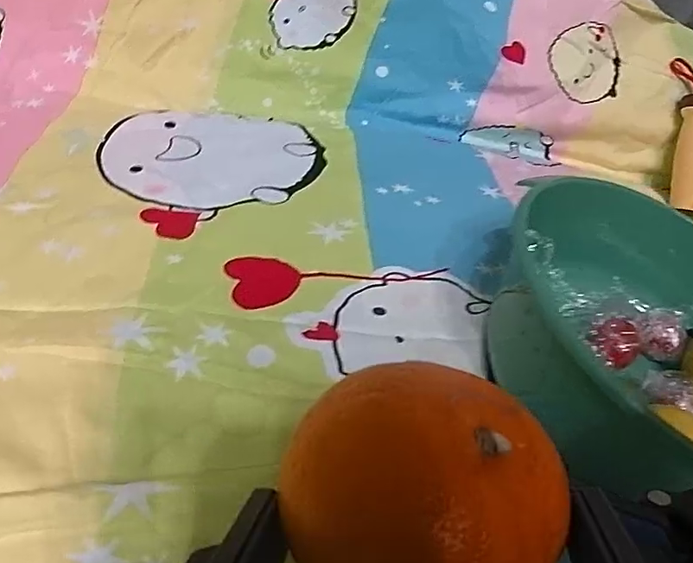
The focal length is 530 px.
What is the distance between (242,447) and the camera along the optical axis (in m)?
0.20

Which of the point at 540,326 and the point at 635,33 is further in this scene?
the point at 635,33

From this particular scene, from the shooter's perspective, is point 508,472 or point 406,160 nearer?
point 508,472

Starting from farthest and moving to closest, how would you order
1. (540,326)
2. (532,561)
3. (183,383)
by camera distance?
1. (183,383)
2. (540,326)
3. (532,561)

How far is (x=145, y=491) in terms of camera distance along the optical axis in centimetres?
17.8

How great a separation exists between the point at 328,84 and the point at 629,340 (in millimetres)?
346

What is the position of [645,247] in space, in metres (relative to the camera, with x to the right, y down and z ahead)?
(0.190, -0.028, 0.303)

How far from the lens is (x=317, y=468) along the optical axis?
0.306 ft

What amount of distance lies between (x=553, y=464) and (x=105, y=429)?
6.81 inches

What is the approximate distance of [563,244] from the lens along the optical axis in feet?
0.97

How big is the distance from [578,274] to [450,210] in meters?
0.10

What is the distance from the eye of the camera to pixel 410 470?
0.09 metres

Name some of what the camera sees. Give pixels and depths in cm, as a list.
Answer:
- orange (421, 500): 8.4 cm
- green bowl (606, 214): 29.5 cm

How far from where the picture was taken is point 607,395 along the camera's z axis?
16.5 cm

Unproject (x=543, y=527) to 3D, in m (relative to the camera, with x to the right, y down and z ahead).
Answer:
(0.036, 0.046, 0.087)

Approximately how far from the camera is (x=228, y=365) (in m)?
0.23

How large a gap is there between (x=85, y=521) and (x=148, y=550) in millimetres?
27

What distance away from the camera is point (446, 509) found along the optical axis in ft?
0.27
